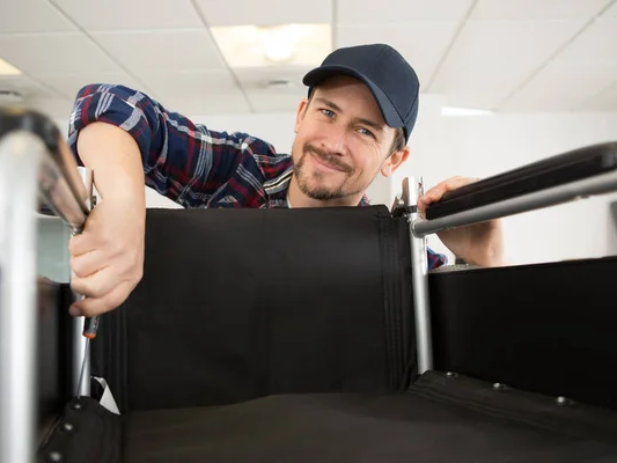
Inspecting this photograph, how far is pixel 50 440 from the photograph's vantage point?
1.81ft

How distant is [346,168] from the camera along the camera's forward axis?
1.13 m

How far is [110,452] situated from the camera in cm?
58

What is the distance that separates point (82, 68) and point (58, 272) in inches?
68.0

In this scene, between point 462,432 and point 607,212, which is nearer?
point 462,432

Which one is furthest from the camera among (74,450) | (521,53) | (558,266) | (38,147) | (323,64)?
(521,53)

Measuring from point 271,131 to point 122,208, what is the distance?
147 inches

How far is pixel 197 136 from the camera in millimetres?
1121

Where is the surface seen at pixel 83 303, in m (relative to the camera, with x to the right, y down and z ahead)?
(-0.23, 0.07, 0.56)

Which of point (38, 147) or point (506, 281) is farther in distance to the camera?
point (506, 281)

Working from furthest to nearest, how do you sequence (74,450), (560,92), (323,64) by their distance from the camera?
(560,92), (323,64), (74,450)

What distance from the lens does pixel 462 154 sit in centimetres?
434

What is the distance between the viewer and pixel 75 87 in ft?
11.6

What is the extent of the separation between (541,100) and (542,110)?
1.04ft

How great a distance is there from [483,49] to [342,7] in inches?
36.6

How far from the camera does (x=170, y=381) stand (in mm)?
842

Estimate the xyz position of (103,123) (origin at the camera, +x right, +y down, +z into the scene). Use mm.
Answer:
(-308, -163, 842)

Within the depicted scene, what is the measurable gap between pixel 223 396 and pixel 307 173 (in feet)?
1.54

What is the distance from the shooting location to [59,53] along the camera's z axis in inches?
118

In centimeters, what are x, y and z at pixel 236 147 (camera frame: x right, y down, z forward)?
(-15, -18, 121)

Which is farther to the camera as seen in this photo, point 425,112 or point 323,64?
point 425,112

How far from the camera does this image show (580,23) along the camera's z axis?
108 inches

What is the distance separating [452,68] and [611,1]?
3.24 feet
